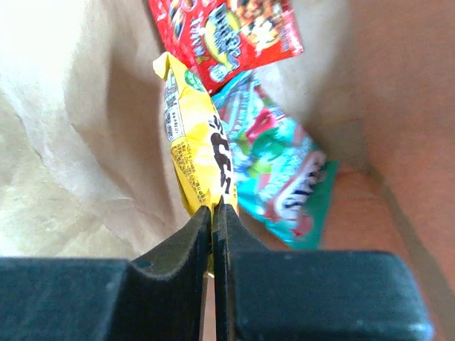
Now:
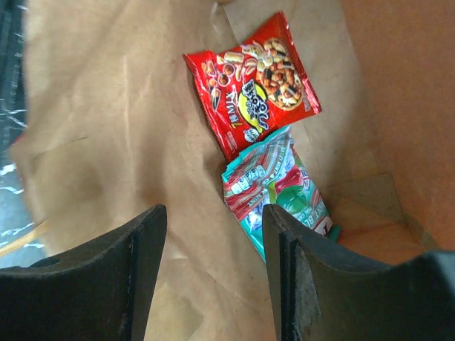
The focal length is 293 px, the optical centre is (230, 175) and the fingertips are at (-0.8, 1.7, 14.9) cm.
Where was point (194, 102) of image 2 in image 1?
[147, 19]
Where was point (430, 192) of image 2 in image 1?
[397, 144]
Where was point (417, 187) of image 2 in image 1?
[384, 138]
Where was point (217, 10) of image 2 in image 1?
out of view
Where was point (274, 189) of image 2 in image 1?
[245, 139]
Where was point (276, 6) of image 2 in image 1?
out of view
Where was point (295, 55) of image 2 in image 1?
out of view
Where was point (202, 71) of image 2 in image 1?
out of view
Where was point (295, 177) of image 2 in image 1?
[266, 121]
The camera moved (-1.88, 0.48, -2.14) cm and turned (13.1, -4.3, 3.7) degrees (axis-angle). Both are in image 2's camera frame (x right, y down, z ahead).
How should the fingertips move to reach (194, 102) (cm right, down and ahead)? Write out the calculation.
Same point in image 1: (147, 19)
Lens distortion: small
Without the rotation = (147, 19) rotated by (-13.1, 4.3, -3.7) degrees = (169, 103)
Parallax in x = 169 - 194 = -25 px
Pixels from centre = 169 - 230 = -61 px
Depth = (focal length × move right - pixels from centre × move ahead) / parallax = (293 × (-1.88) - (-61) × (-2.14)) / (-25) = (-550.84 - 130.54) / (-25) = -681.38 / (-25) = 27.3 cm
Right of the camera = (x - centre x) × depth / focal length = (194 - 230) × 27.3 / 293 = -3.4 cm
Down from the camera = (y - centre y) × depth / focal length = (102 - 175) × 27.3 / 293 = -6.8 cm
Offset = (right, down, depth) - fingertips = (-3.4, -6.8, 27.3) - (-0.8, 1.7, 14.9) = (-2.6, -8.5, 12.4) cm
Between the fingers? no
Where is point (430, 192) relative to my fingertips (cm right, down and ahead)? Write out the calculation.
Same point in image 1: (397, 144)
Lens distortion: small
Without the rotation = (397, 144) rotated by (-13.1, 4.3, -3.7) degrees = (427, 199)
Parallax in y = 199 - 192 = 7 px, too small to triangulate
Estimated depth ≈ 27.4 cm
Right of the camera ≈ 19.0 cm
Down from the camera ≈ 1.5 cm
Offset = (right, down, depth) - fingertips = (19.0, 1.5, 27.4) - (-0.8, 1.7, 14.9) = (19.8, -0.2, 12.5) cm
Between the fingers? no
